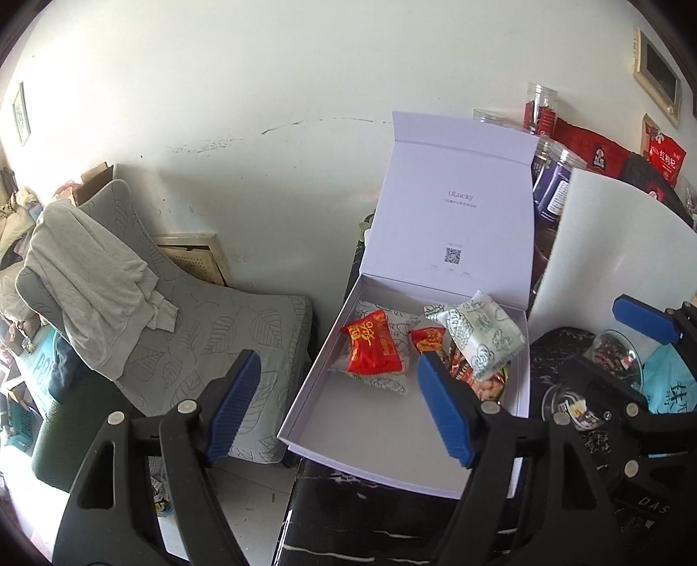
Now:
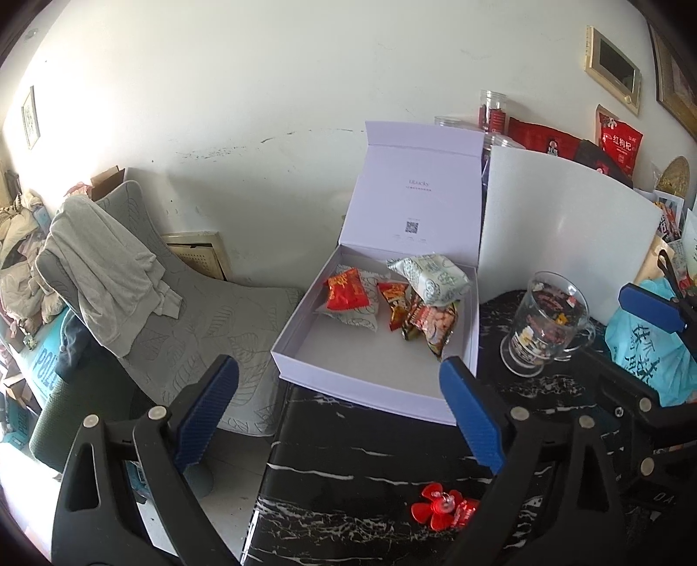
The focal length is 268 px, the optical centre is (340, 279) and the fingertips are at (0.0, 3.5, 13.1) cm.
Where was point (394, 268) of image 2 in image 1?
[434, 319]
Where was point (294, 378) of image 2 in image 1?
[305, 454]
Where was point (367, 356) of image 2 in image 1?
[393, 431]
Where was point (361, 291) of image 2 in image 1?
[392, 350]
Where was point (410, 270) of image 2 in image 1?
[457, 326]
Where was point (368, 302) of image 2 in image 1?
[400, 362]
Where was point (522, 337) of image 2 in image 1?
[573, 408]
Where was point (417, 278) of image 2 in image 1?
[465, 339]
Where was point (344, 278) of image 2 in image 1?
[370, 330]
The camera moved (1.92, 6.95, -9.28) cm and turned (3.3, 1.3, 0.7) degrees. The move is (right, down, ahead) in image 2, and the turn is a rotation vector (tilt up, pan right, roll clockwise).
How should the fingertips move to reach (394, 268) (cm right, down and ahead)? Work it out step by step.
In image 1: (434, 319)
Lens distortion: small
With the camera's turn undone = (434, 319) rotated by (-3.3, -1.3, -0.7) degrees = (429, 333)
Shift in y = 333 - 268 = 65 px
Pixels from centre = 333 - 279 = 54 px
Depth = (focal length · move down - pixels from centre · move ahead) / shift = (268 · 6.95 - 54 · (-9.28)) / 65 = (1862.6 - (-501.12)) / 65 = 2363.72 / 65 = 36.4 cm
Right of the camera = (x - centre x) · depth / focal length = (394 - 340) · 36.4 / 268 = 7.3 cm
Down from the camera = (y - centre y) · depth / focal length = (268 - 279) · 36.4 / 268 = -1.5 cm
From the fingertips = (right, down, depth) - fingertips = (7.3, -1.5, 36.4) - (0.0, 3.5, 13.1) = (7.3, -5.0, 23.3) cm
Between the fingers? no
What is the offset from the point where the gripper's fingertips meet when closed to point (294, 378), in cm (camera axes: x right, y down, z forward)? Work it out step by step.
In image 1: (305, 454)
Lens distortion: too large to triangulate
Depth ≈ 30.9 cm
Right of the camera ≈ -5.7 cm
Down from the camera ≈ 12.1 cm
From the fingertips = (right, down, depth) - fingertips = (-5.7, 12.1, 30.9) - (0.0, 3.5, 13.1) = (-5.7, 8.6, 17.8) cm
Between the fingers? no
